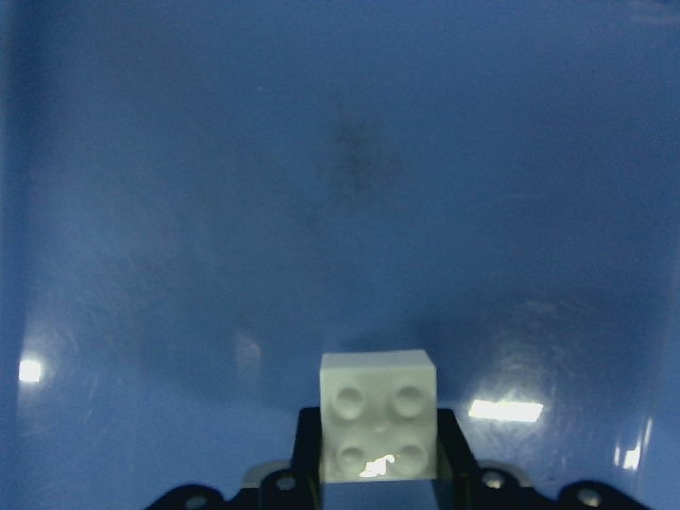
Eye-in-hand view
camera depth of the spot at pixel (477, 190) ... 15.3 cm
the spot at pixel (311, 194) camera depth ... 15.3 cm
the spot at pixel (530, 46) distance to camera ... 14.9 cm
